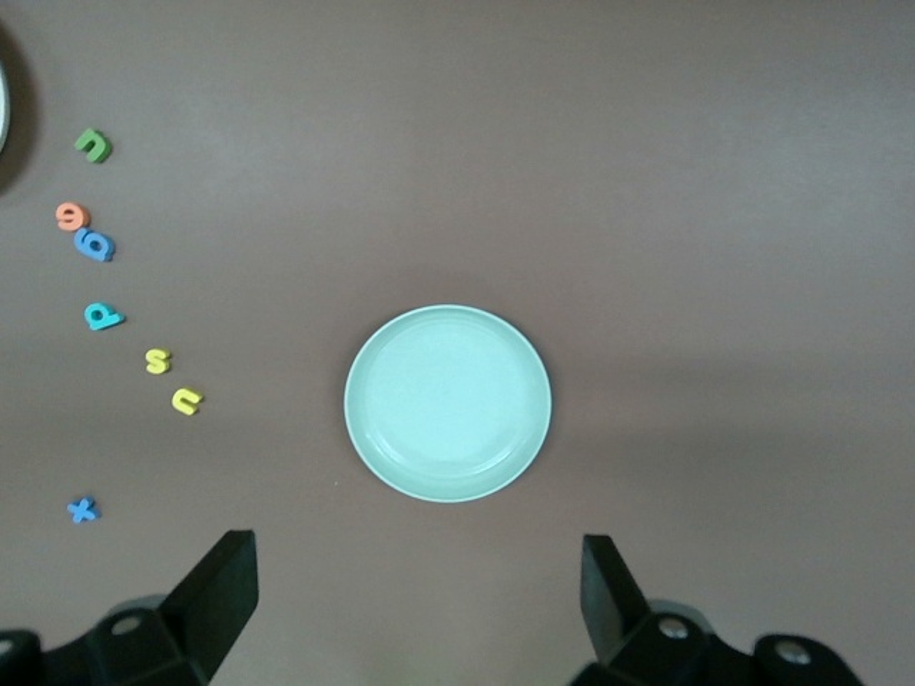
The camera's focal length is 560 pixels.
(1) the depth at the blue plate near 446,403? Answer in inches. Just the number.
Solution: 21.8
